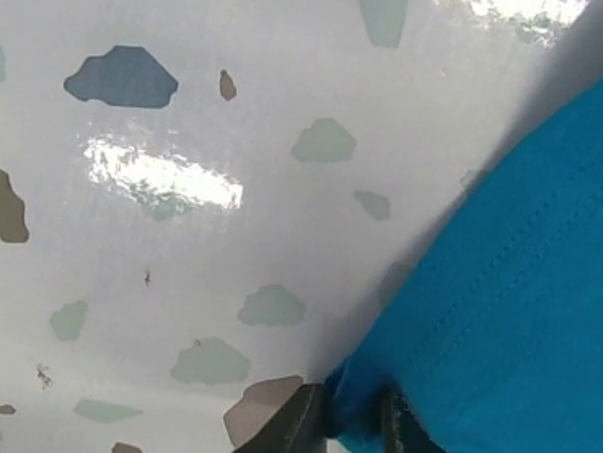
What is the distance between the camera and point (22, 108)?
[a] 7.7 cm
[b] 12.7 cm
b
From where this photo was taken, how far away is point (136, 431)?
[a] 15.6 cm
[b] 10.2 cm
a
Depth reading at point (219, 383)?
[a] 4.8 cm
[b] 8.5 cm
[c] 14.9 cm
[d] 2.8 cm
c
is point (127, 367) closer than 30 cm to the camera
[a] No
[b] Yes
b
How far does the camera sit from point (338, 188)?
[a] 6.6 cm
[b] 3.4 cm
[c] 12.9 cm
c
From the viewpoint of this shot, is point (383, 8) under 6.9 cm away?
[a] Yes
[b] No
b
